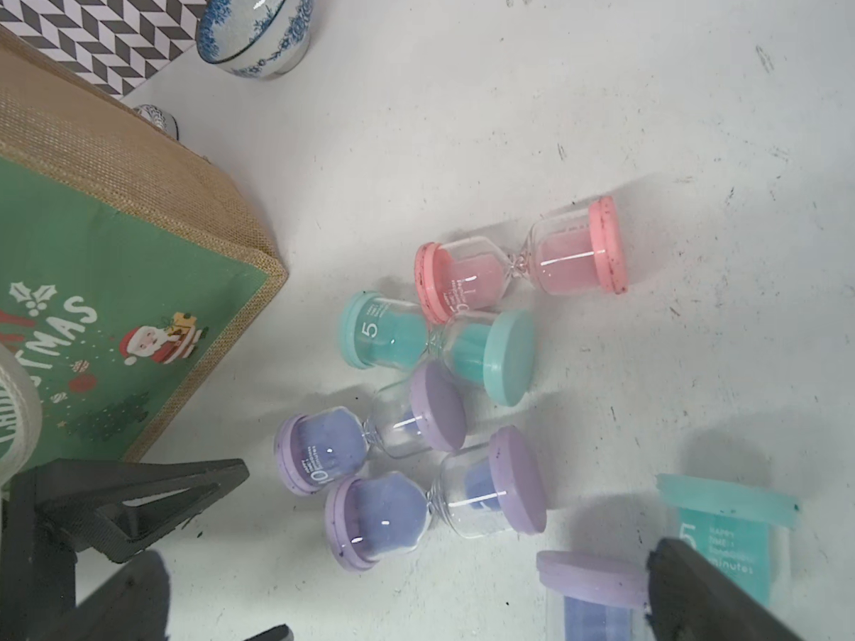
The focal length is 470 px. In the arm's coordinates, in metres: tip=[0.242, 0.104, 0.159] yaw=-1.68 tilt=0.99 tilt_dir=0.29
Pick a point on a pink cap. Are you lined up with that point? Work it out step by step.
Pink cap: at (611, 269)
Spot straight below the gripper: (539, 555)
Gap right in the image ~ 0.046 m
Gap up in the image ~ 0.111 m
Image right, in the arm's axes = (cos(yaw), sin(yaw)) = (cos(-1.68), sin(-1.68)) = (-0.109, -0.994)
Image up, in the arm's axes = (-sin(yaw), cos(yaw)) = (0.994, -0.109)
Move = gap right * image right + gap up * image up = 0.046 * (-0.109, -0.994) + 0.111 * (0.994, -0.109) = (0.105, -0.058) m
Goal = tip + move = (0.242, 0.104) + (0.105, -0.058) = (0.347, 0.046) m
Length of the move = sqrt(0.105**2 + (-0.058)**2) = 0.120 m
Lined up (within 0.02 m)? 0.120 >= 0.02, so no
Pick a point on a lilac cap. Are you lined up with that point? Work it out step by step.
Lilac cap: at (516, 478)
Spot straight below the gripper: (539, 555)
Gap right in the image ~ -0.004 m
Gap up in the image ~ 0.028 m
Image right, in the arm's axes = (cos(yaw), sin(yaw)) = (cos(-1.68), sin(-1.68)) = (-0.109, -0.994)
Image up, in the arm's axes = (-sin(yaw), cos(yaw)) = (0.994, -0.109)
Move = gap right * image right + gap up * image up = -0.004 * (-0.109, -0.994) + 0.028 * (0.994, -0.109) = (0.028, 0.001) m
Goal = tip + move = (0.242, 0.104) + (0.028, 0.001) = (0.270, 0.105) m
Length of the move = sqrt(0.028**2 + 0.001**2) = 0.028 m
Lined up (within 0.02 m)? 0.028 >= 0.02, so no
